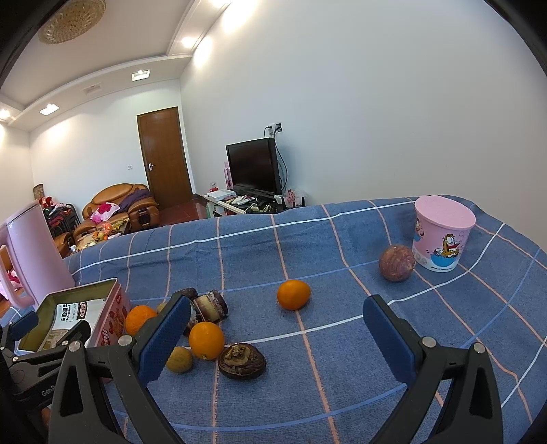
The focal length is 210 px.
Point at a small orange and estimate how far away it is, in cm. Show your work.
Location: (293, 294)
Edges: (277, 292), (310, 298)
Size in pixels = sqrt((310 - 277)^2 + (298 - 292)^2) = 34 px
Physical size ≈ 3.8 cm
Depth = focal length * physical size / size in pixels = 210 * 3.8 / 34 = 23.5 cm
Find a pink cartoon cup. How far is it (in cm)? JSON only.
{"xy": [443, 237], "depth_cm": 21.1}
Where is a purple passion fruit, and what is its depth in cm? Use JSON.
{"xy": [397, 262], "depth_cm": 22.6}
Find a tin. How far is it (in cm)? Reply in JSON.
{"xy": [109, 304], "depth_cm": 19.6}
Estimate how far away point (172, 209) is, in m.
3.744
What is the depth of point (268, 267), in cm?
30.1
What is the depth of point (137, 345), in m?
0.059
